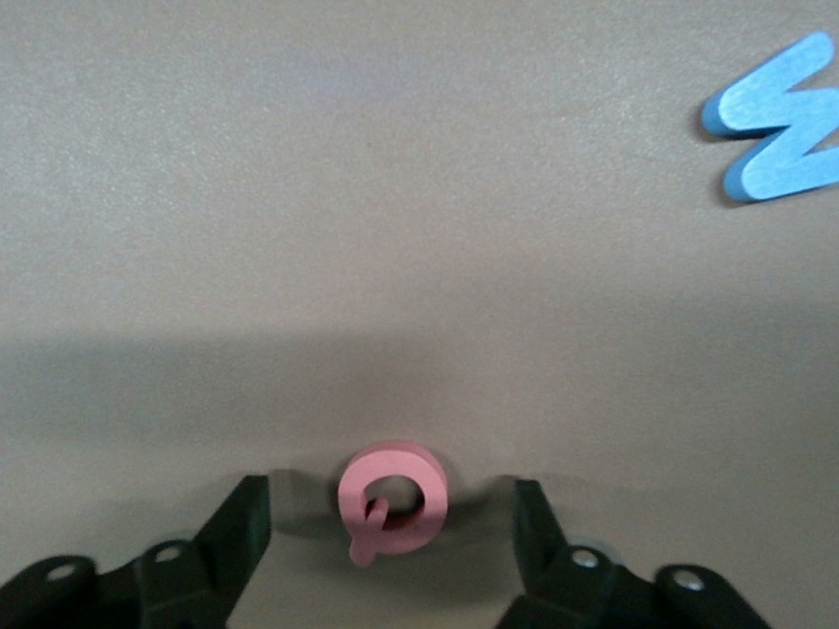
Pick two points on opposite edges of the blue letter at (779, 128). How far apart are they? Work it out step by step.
Real size ≈ 3.3 cm
Edges: (763, 64), (795, 191)
Apparent size = √((795 - 763)² + (191 - 64)²) = 131 px
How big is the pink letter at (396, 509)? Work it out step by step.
Real size ≈ 3.3 cm
Edges: (380, 441), (406, 551)
Apparent size = √((406 - 380)² + (551 - 441)²) = 113 px
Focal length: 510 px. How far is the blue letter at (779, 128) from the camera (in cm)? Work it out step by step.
Depth = focal length × real size / apparent size = 510 × 3.3 / 131 = 12.8 cm
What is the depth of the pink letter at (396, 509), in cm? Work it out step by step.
Depth = focal length × real size / apparent size = 510 × 3.3 / 113 = 14.9 cm
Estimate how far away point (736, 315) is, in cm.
14.4
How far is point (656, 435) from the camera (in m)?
0.149
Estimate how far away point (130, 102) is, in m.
0.137
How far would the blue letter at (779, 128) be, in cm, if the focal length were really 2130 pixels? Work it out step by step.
Depth = focal length × real size / apparent size = 2130 × 3.3 / 131 = 53.7 cm
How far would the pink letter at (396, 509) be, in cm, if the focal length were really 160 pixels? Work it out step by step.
Depth = focal length × real size / apparent size = 160 × 3.3 / 113 = 4.7 cm
